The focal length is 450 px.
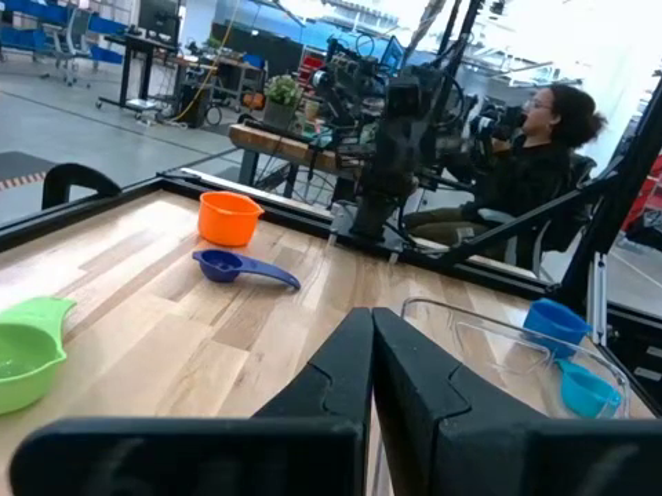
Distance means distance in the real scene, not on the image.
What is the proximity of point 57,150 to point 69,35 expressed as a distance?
2079 mm

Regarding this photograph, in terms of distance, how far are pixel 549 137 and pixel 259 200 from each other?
158.8 centimetres

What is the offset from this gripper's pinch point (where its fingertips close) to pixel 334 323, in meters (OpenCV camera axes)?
(-0.007, 0.066, 0.400)

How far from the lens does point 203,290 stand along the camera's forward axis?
500 millimetres

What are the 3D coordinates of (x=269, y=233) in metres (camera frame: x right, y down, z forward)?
(-0.100, -0.023, 0.731)

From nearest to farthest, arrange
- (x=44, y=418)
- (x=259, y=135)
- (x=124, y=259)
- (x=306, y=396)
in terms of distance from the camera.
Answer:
(x=306, y=396) → (x=44, y=418) → (x=124, y=259) → (x=259, y=135)

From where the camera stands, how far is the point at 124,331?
15.53 inches

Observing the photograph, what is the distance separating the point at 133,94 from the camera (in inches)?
217.84

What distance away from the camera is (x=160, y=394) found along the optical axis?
335mm

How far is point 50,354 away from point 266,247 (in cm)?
38.4

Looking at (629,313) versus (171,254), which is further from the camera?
(629,313)

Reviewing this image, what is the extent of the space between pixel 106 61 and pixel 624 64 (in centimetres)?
562.2

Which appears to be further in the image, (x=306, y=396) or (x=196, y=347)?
(x=196, y=347)

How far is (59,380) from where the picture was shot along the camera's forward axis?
0.320 meters

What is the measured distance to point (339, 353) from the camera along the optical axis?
78mm

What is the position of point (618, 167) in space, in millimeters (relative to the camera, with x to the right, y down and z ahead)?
(442, -124, 680)

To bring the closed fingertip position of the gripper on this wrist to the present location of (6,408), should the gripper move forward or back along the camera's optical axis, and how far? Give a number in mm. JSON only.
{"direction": "forward", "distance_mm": 166}

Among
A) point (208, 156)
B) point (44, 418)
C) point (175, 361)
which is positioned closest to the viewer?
point (44, 418)

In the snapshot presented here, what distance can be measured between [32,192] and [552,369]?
10.320ft

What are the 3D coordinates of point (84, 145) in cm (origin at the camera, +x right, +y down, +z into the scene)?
(-213.9, -89.2, 387.1)

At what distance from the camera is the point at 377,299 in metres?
0.603

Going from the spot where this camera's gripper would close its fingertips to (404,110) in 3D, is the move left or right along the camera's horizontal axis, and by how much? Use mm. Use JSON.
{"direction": "right", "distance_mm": 86}

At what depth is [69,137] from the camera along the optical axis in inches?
158.24

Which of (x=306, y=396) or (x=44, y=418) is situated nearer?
(x=306, y=396)

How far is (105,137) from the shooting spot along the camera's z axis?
4.367 metres

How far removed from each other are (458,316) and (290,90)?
1607mm

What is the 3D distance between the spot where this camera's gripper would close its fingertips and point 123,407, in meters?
0.275
